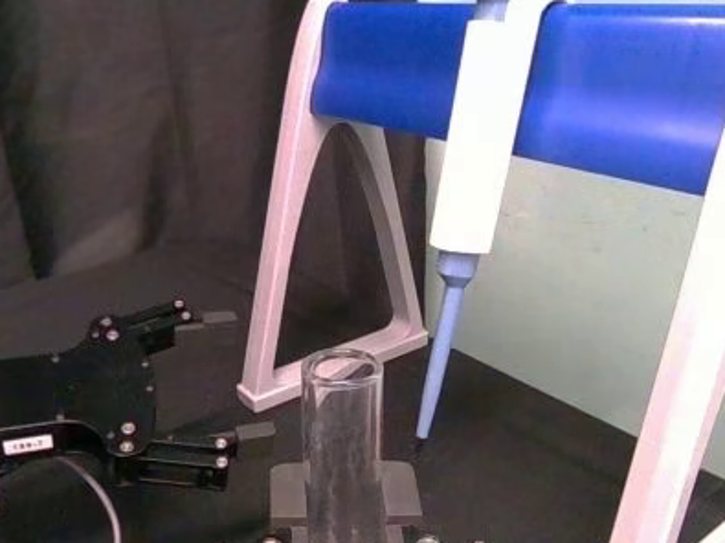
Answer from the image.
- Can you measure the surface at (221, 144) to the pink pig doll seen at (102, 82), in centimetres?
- I don't see the pink pig doll anywhere in the frame.
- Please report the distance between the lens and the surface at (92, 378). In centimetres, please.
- The depth is 33.5 centimetres.
